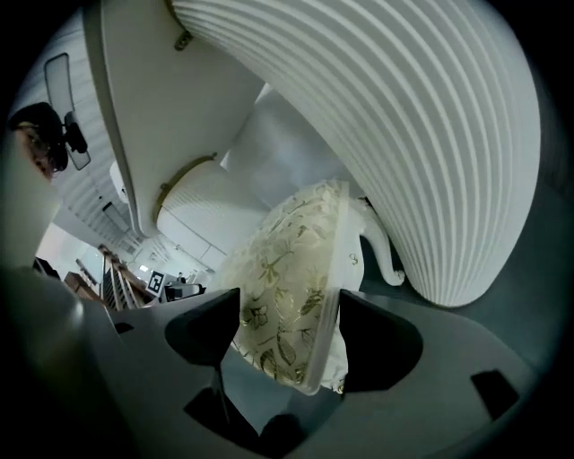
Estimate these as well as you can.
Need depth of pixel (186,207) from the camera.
14.7 inches
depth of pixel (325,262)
3.5 inches
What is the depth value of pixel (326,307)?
2.9 inches
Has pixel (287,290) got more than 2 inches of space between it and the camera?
yes
